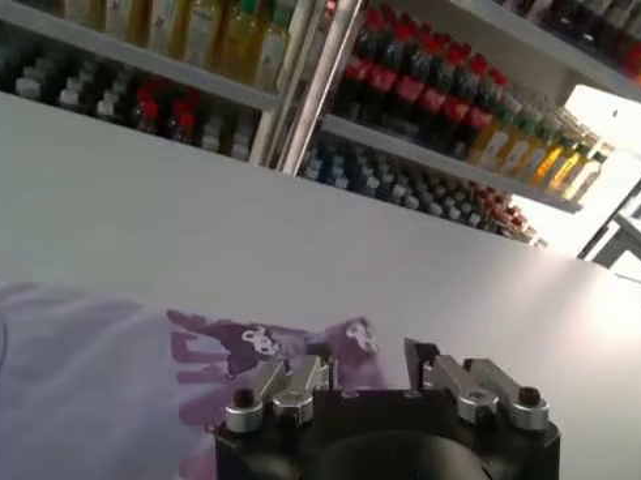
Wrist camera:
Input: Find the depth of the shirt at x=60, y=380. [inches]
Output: Around 9.0 in.
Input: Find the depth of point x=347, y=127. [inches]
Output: Around 40.5 in.
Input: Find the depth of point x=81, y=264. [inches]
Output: Around 11.6 in.
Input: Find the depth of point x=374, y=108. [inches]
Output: Around 40.7 in.
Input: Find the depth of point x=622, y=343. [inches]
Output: Around 20.4 in.
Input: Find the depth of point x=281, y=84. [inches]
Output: Around 37.1 in.
